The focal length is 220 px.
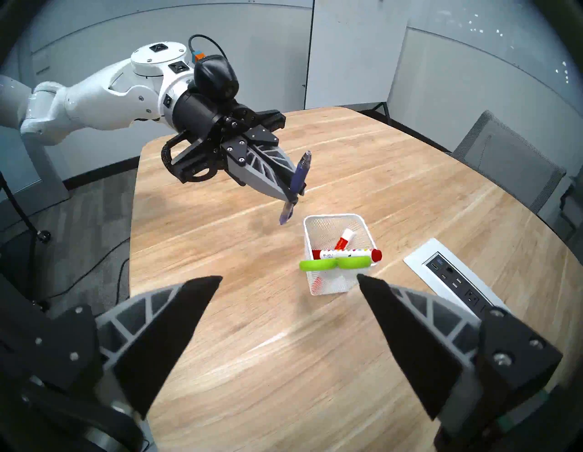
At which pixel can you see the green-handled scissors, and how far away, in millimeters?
(334, 264), 227 millimeters

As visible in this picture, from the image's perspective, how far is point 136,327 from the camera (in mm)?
65

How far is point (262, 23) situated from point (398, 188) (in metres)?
1.89

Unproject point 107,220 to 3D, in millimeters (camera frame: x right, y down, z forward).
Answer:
(-1281, 0, 1415)

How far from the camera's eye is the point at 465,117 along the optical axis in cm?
192.2

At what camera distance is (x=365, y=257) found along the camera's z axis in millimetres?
212

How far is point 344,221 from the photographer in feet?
1.17

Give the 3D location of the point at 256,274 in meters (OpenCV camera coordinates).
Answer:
(-0.057, 0.096, 0.391)

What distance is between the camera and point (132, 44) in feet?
4.11

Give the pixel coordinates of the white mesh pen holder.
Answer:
(331, 283)

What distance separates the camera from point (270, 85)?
6.550 feet

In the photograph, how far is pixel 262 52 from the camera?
1755 millimetres

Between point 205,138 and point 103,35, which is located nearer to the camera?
point 205,138

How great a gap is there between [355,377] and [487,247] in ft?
1.50

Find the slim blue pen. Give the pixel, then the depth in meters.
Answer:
(298, 177), 0.199 meters

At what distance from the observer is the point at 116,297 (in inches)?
41.17

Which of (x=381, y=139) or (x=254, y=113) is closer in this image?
(x=254, y=113)

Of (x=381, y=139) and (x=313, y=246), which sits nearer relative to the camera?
(x=313, y=246)

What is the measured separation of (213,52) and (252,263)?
190.7cm

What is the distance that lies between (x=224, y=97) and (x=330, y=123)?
77.4cm
